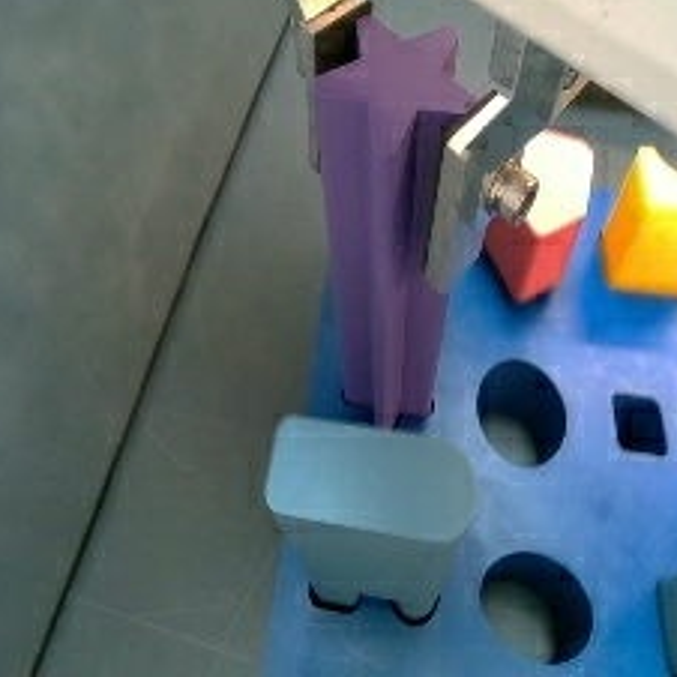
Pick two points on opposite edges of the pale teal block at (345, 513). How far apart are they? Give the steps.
True size ≈ 4.9 cm
Edge pixels: (268, 498), (462, 537)
Size in the image = √((462 − 268)² + (537 − 498)²) = 198 px
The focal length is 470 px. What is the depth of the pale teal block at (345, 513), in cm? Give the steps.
Distance from the camera = focal length × true size ÷ size in the image = 470 × 4.9 ÷ 198 = 11.6 cm
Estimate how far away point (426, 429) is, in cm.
23.1
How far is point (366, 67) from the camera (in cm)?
12.8
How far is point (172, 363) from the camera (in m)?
0.311
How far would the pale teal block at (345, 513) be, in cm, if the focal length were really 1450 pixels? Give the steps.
Distance from the camera = focal length × true size ÷ size in the image = 1450 × 4.9 ÷ 198 = 35.9 cm
